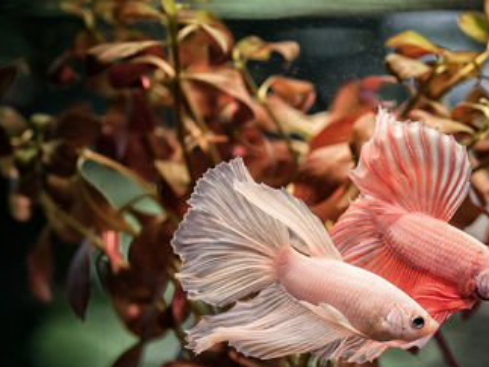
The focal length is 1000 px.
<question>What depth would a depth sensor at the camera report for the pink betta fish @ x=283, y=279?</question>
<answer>0.21 m</answer>
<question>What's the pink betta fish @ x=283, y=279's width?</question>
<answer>0.03 m</answer>
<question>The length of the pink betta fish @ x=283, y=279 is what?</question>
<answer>0.06 m</answer>
